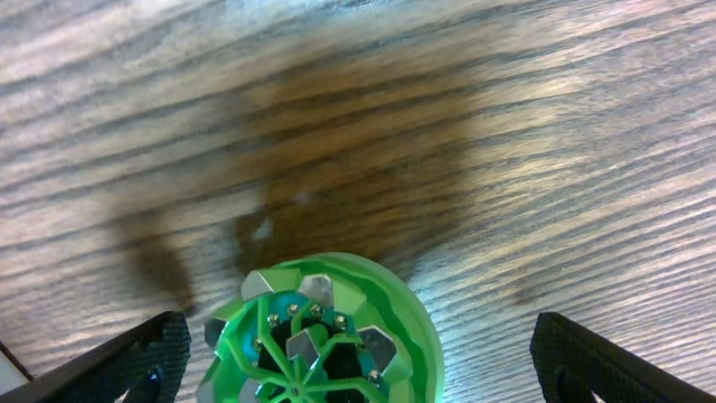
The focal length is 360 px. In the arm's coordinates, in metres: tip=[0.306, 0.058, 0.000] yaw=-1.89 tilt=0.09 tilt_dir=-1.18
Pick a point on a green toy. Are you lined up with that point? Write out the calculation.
Green toy: pixel (320, 324)
Going straight down, the gripper lands at: (351, 307)
Offset right in the image ≈ -0.008 m
Offset up in the image ≈ 0.016 m, after correcting for the viewing angle (in raw pixels, the point is below the landing spot)
Image right, in the arm's axes = (cos(yaw), sin(yaw)) = (cos(-1.89), sin(-1.89)) = (-0.314, -0.949)
Image up, in the arm's axes = (-sin(yaw), cos(yaw)) = (0.949, -0.314)
Move = offset right * image right + offset up * image up = -0.008 * (-0.314, -0.949) + 0.016 * (0.949, -0.314) = (0.018, 0.003) m
Target = tip + move = (0.306, 0.058) + (0.018, 0.003) = (0.324, 0.061) m
Distance to move = sqrt(0.018^2 + 0.003^2) = 0.018 m
Lined up (within 0.02 m)? 0.018 < 0.02, so yes
